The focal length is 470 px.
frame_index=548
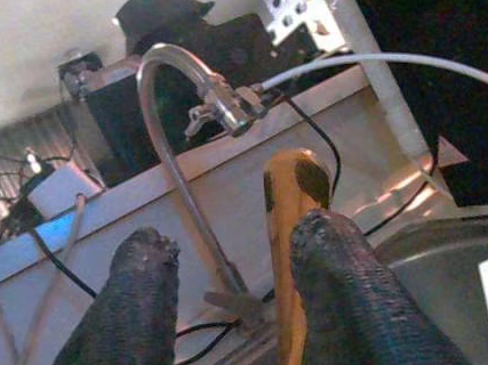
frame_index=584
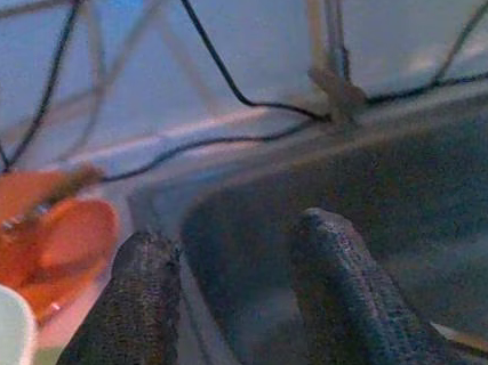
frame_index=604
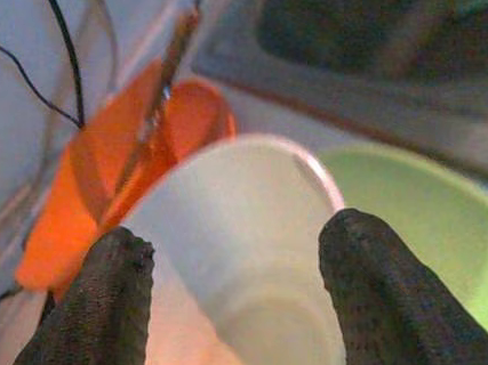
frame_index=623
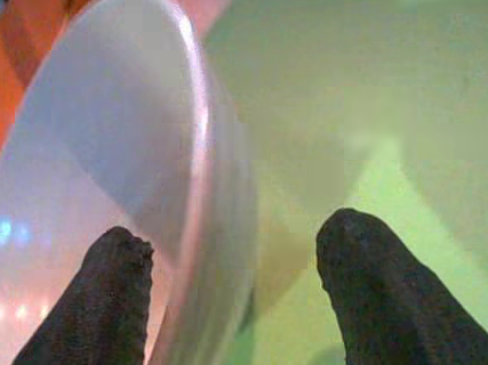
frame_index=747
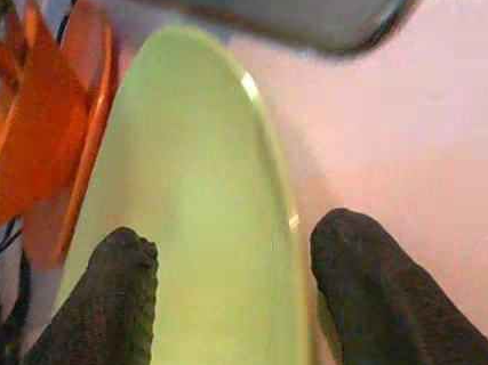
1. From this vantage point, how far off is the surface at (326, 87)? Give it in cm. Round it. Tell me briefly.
Around 14 centimetres.
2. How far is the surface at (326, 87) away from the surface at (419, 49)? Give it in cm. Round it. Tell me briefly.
roughly 3 centimetres
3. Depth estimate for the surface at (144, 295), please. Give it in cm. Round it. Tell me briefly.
It's 8 centimetres away.
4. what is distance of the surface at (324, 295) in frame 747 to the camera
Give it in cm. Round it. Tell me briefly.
Maybe 10 centimetres.
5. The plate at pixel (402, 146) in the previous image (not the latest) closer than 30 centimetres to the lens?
yes
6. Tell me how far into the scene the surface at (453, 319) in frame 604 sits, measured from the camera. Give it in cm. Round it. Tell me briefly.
7 centimetres.
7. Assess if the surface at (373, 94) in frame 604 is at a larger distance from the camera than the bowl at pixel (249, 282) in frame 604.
yes
